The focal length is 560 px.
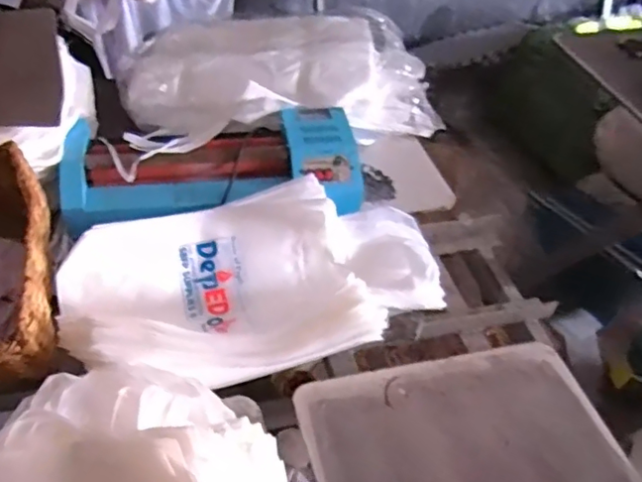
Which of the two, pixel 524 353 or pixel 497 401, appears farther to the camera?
pixel 524 353

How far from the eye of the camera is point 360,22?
134.5 centimetres

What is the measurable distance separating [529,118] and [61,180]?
2108 millimetres

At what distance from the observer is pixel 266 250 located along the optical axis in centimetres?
88.8

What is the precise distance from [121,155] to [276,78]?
1.224 feet

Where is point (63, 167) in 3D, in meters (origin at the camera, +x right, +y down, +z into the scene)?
(-0.436, -0.125, 0.923)

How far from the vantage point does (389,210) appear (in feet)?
3.21

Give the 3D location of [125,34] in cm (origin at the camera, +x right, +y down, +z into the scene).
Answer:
(-64.3, -66.9, 184.2)

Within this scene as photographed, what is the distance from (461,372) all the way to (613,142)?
1.66 meters

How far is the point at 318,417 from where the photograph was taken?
75.7cm

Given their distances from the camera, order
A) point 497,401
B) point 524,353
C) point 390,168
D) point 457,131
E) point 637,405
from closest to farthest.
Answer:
point 497,401 → point 524,353 → point 390,168 → point 637,405 → point 457,131

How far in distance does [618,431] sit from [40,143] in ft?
5.63

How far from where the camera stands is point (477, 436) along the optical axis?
2.495 ft

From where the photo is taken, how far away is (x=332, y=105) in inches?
44.20

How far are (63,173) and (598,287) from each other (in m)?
1.63

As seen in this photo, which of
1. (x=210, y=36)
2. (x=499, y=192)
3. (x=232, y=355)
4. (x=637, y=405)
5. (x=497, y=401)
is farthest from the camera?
(x=499, y=192)

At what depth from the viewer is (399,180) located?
1.14 metres

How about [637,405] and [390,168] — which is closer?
[390,168]

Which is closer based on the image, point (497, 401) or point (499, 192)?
point (497, 401)

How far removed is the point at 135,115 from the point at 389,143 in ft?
1.66

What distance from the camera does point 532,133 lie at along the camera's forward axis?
2.54 m

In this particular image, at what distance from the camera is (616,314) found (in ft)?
6.13

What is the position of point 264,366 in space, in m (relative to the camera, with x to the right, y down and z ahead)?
(-0.076, 0.164, 0.722)
